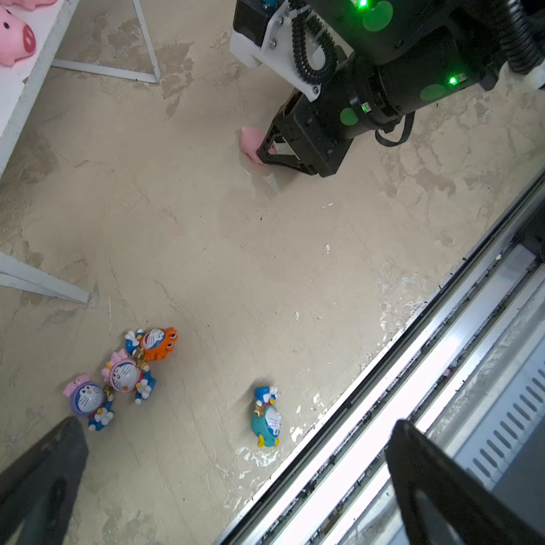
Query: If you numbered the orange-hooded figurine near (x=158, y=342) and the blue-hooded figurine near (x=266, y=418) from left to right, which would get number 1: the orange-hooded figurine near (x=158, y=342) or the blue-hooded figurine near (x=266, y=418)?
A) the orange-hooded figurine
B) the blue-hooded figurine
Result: A
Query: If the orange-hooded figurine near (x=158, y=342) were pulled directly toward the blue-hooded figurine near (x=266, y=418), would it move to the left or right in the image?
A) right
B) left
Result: A
